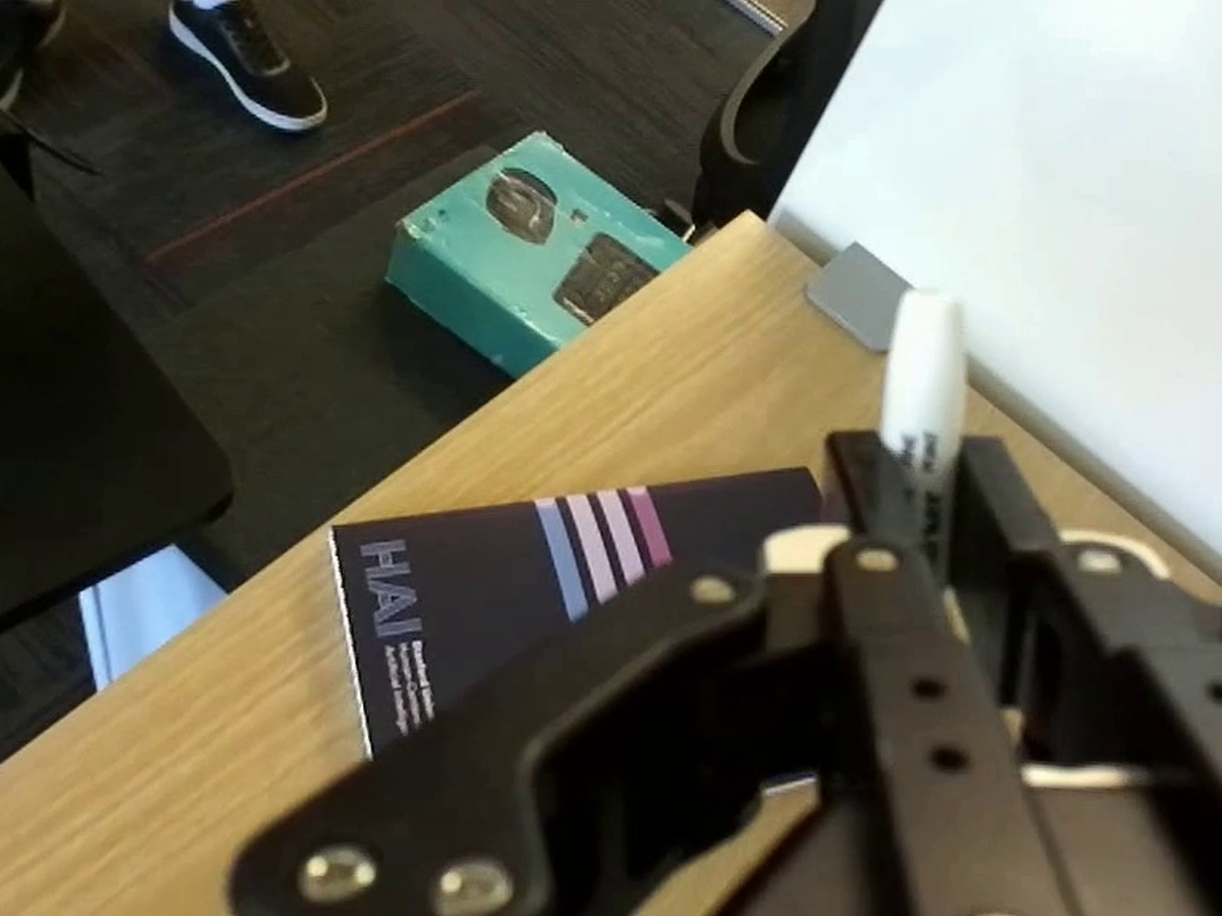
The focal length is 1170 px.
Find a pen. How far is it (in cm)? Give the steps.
Location: (924, 356)
Opposite edges: (880, 426), (961, 435)
Apparent span = √((961 - 880)² + (435 - 426)²) = 81 px
Real span ≈ 1.1 cm
Distance = focal length · real span / apparent span = 1170 · 1.1 / 81 = 15.9 cm
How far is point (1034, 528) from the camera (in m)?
0.139
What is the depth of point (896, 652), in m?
0.103
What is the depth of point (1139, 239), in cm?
54.5
